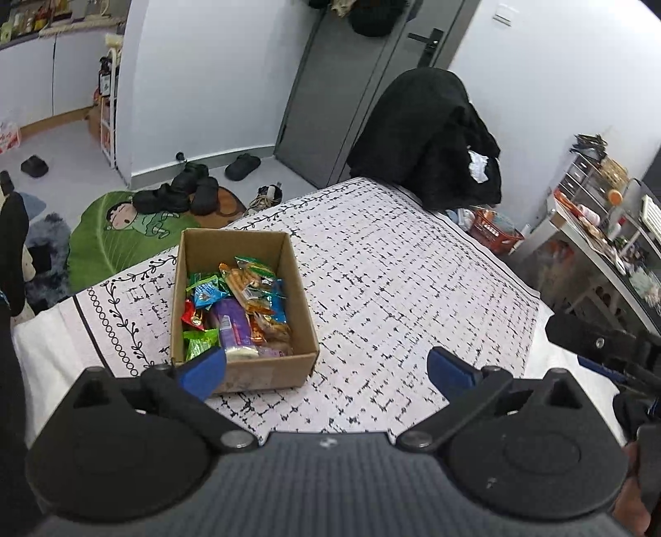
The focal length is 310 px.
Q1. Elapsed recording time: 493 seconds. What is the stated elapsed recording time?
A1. 493 seconds

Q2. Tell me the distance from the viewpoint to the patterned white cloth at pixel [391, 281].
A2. 0.57 meters.

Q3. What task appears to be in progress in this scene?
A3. Packing or unpacking packaged snacks

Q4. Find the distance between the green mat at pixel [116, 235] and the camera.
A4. 0.96 meters.

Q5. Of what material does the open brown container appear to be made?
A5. It appears to be made of cardboard.

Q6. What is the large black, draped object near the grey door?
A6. It appears to be a black coat or similar garment draped over something.

